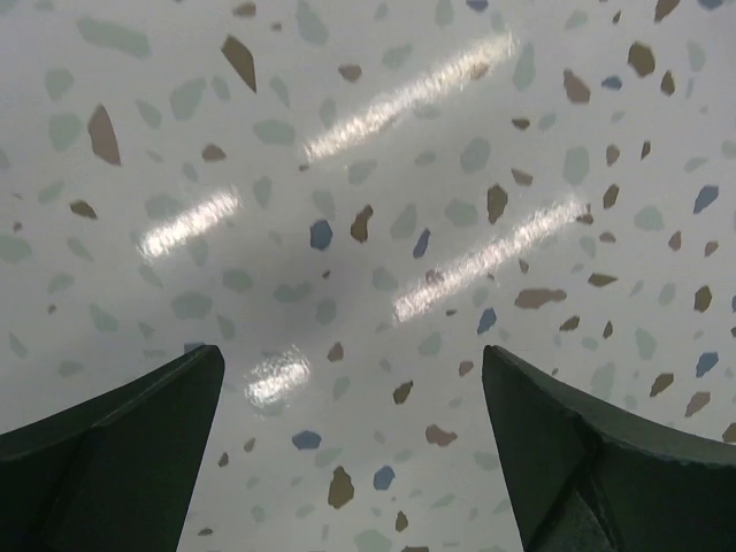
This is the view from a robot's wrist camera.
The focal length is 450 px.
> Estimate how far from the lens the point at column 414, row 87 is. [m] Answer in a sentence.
Seen from the camera, the point at column 414, row 87 lies at a depth of 0.226 m.
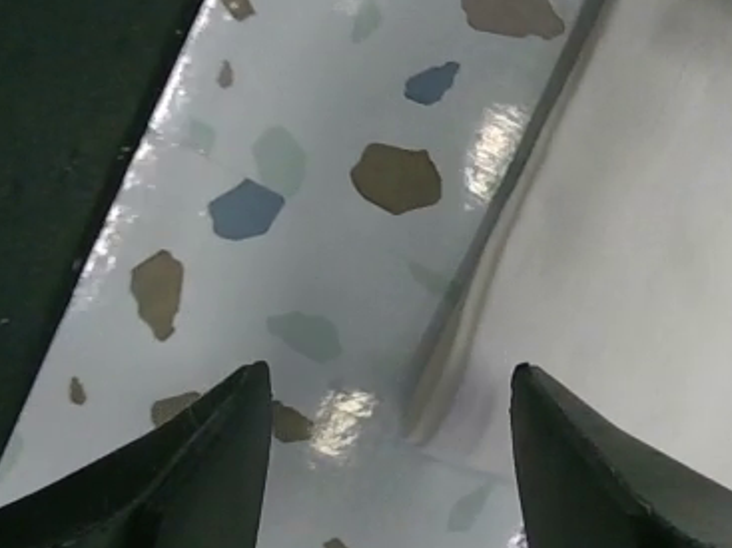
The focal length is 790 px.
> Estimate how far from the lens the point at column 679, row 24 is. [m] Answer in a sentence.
Seen from the camera, the point at column 679, row 24 lies at a depth of 0.159 m.
